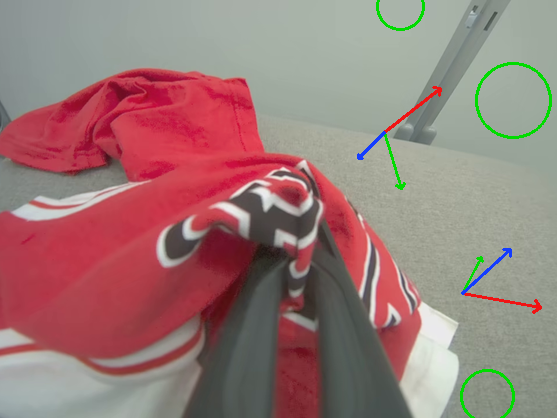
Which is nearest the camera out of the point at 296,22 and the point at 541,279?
the point at 541,279
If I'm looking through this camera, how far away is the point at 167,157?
22.0cm
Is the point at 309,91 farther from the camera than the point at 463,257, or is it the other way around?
the point at 309,91
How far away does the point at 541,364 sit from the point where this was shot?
19.6cm
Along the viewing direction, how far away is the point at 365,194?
28.0cm
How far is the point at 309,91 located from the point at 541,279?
52.0cm
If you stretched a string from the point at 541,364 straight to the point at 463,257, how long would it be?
9.2cm
